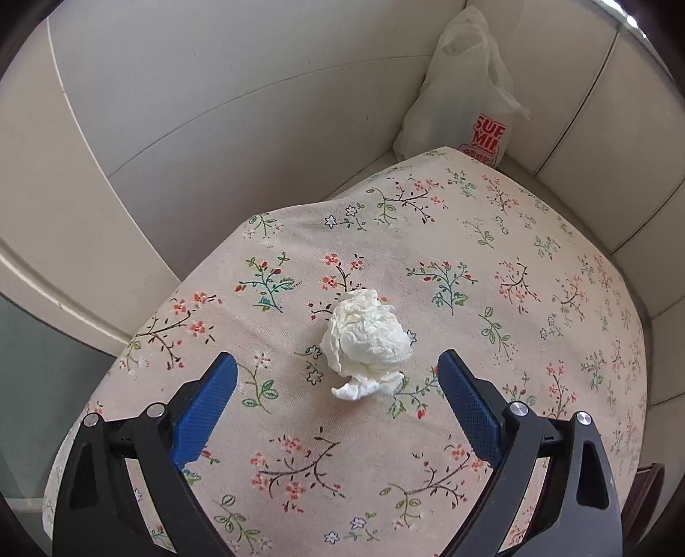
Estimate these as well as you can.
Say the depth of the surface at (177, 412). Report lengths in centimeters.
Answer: about 6.5 centimeters
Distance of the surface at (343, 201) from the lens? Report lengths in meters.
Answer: about 0.202 meters
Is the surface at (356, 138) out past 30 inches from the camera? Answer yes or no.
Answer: no
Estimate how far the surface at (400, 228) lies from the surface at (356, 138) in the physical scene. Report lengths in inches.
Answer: about 14.6 inches
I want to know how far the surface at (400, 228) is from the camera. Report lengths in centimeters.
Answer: about 20.1 centimeters
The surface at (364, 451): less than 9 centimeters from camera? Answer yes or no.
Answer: no
